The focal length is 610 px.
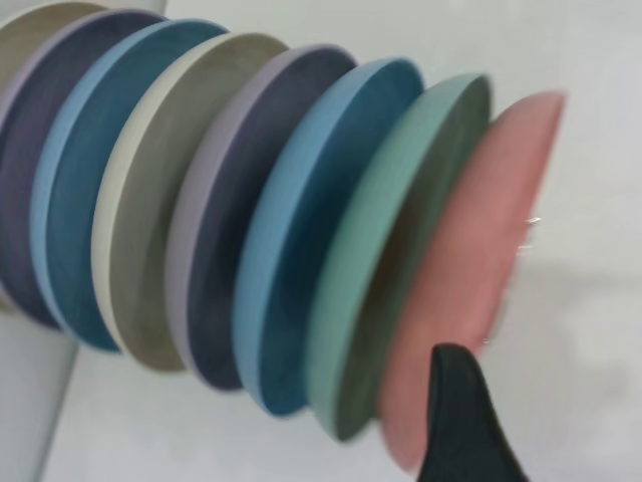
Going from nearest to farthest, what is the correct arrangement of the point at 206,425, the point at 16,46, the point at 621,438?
the point at 16,46 → the point at 621,438 → the point at 206,425

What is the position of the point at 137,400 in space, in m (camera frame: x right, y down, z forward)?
(-0.152, 0.121, 0.494)

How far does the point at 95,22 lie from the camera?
307 millimetres

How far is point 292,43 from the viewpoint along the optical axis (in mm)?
460

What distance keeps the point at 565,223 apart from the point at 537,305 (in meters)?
0.058

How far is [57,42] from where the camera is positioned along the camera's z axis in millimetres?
293

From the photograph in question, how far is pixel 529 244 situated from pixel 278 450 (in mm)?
236

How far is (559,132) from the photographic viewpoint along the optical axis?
0.411 meters

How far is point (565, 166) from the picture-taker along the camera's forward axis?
411 mm

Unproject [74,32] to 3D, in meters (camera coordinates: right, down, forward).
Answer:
(-0.122, -0.104, 0.299)

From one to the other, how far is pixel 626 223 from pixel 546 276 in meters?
0.060

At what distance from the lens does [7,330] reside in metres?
0.505

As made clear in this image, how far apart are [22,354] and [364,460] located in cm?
29.3

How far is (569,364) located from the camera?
411 mm

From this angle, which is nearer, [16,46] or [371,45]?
[16,46]

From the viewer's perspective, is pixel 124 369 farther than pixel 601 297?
Yes

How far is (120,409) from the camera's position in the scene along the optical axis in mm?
499

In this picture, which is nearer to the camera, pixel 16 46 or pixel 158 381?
pixel 16 46

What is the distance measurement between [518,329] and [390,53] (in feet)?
0.697

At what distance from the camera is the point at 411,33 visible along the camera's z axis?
435 mm

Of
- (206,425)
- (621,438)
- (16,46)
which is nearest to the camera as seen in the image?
(16,46)

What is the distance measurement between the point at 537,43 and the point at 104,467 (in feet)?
1.499

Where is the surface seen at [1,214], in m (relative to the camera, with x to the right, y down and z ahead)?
(-0.151, -0.016, 0.287)
